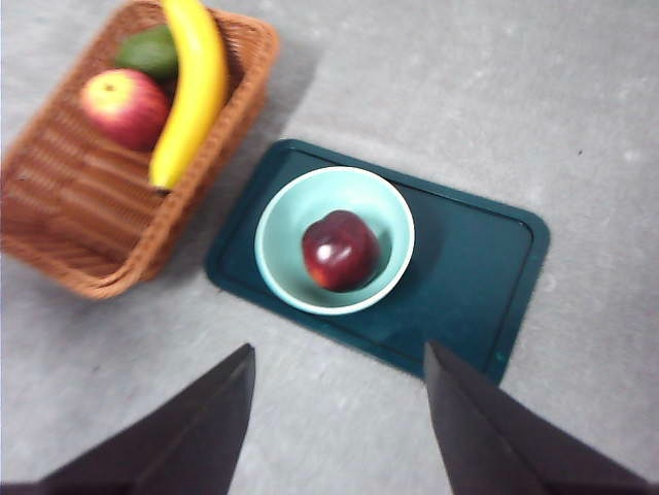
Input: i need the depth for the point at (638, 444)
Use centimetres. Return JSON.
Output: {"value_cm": 31.6}
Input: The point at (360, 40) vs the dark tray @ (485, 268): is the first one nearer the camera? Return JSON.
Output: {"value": false}
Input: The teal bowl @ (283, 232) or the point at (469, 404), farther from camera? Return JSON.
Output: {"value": "teal bowl @ (283, 232)"}
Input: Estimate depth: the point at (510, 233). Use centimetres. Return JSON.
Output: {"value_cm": 38.5}
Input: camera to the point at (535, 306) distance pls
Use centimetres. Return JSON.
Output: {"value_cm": 36.2}
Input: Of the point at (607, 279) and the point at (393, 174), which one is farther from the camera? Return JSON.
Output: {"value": "point at (393, 174)"}
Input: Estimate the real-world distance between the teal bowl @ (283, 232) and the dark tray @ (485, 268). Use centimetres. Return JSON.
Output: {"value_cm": 16.7}
